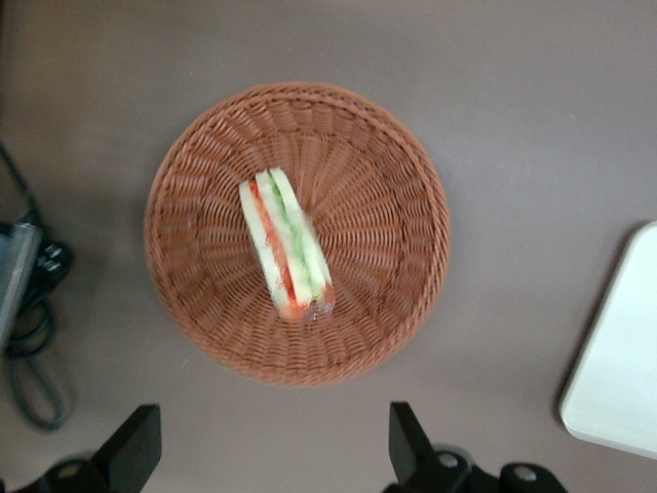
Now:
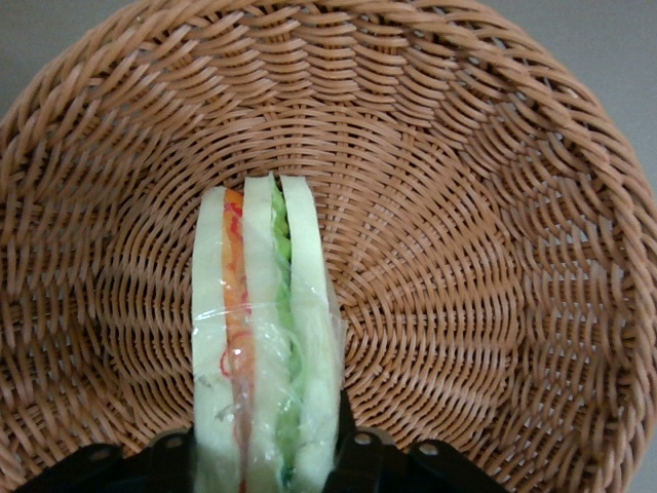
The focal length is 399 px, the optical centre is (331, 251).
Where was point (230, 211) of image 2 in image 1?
[253, 189]
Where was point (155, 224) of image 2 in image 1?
[219, 205]
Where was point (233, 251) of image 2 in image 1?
[258, 203]
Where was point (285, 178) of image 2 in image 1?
[272, 170]
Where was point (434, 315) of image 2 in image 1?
[355, 219]
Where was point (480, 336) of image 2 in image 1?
[380, 225]
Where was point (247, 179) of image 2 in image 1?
[256, 175]
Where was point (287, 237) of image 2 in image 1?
[279, 194]
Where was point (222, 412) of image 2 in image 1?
[269, 256]
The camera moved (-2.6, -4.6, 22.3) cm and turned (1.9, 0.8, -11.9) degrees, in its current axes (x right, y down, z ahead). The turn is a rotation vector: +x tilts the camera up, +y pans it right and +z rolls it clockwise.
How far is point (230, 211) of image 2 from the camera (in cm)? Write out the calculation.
In image 1: (253, 189)
Lens distortion: small
Corrected for the turn = (253, 189) rotated by (-1.9, -0.8, 11.9) degrees = (261, 187)
Shift in x = 261 − 230 = 31 px
Pixels from centre = 261 − 331 = -70 px
Depth = (focal length × move right − pixels from centre × move ahead) ÷ shift = (399 × (-2.6) − (-70) × 22.3) ÷ 31 = (-1037.4 − (-1561)) ÷ 31 = 523.6 ÷ 31 = 16.9 cm
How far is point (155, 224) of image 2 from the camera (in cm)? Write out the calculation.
In image 1: (219, 205)
Lens distortion: small
Corrected for the turn = (219, 205) rotated by (-1.9, -0.8, 11.9) degrees = (224, 195)
Shift in x = 224 − 155 = 69 px
Pixels from centre = 224 − 331 = -107 px
Depth = (focal length × move right − pixels from centre × move ahead) ÷ shift = (399 × (-2.6) − (-107) × 22.3) ÷ 69 = (-1037.4 − (-2386.1)) ÷ 69 = 1348.7 ÷ 69 = 19.5 cm
